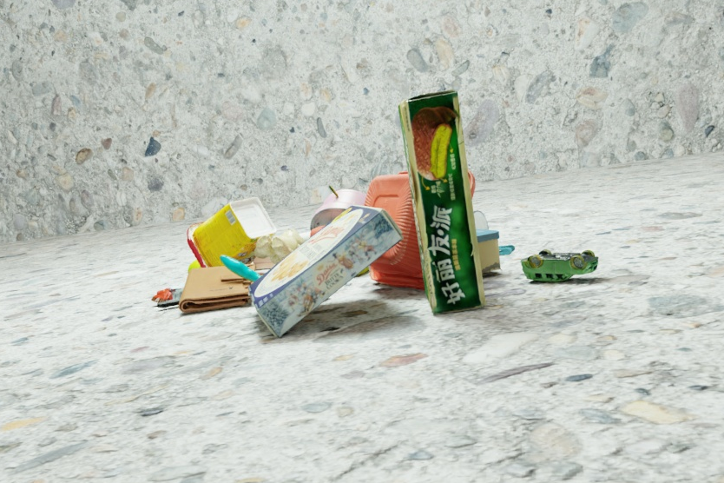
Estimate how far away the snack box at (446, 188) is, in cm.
90.8
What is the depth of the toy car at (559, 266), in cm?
96.3
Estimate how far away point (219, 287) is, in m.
1.148
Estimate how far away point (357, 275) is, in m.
1.214
